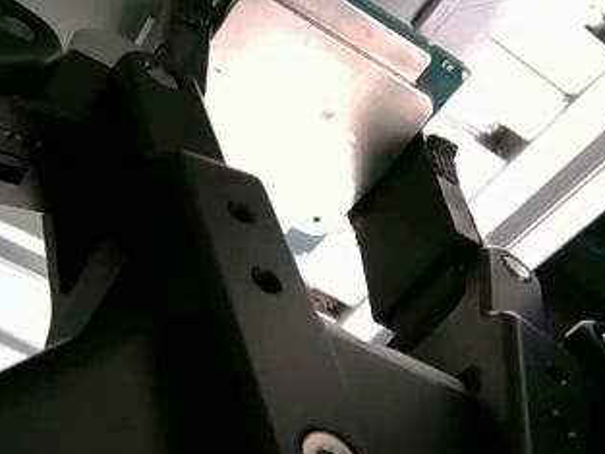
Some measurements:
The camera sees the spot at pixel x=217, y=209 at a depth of 9.0 cm.
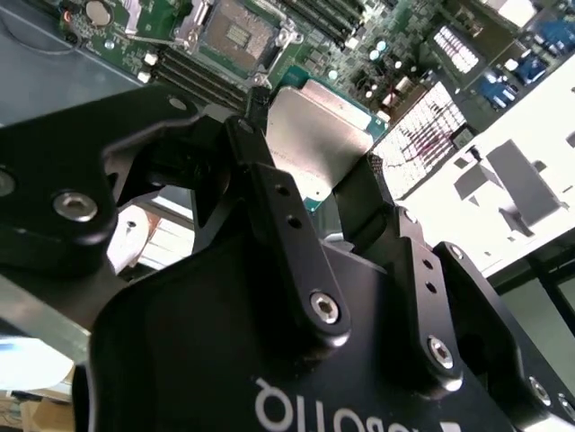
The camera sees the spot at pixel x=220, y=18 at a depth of 31.3 cm.
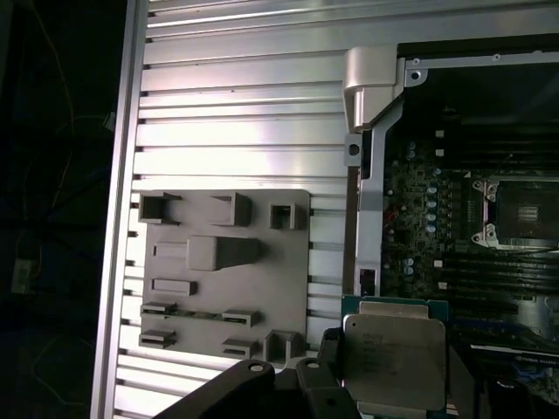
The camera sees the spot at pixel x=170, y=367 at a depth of 44.9 cm.
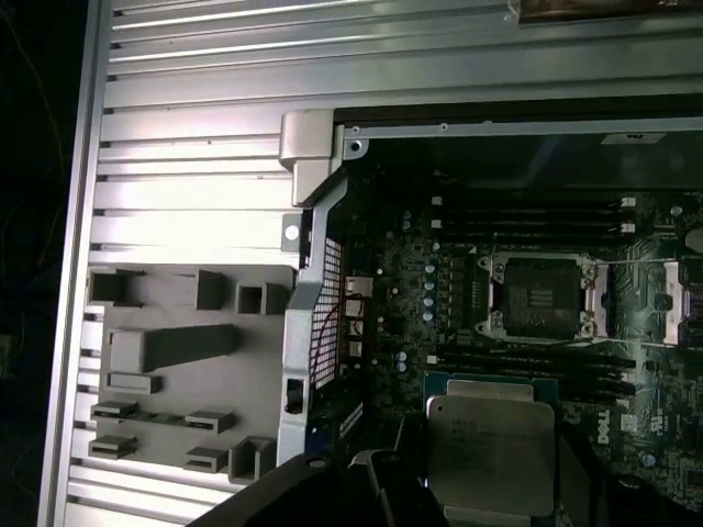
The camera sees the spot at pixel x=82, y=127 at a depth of 50.8 cm.
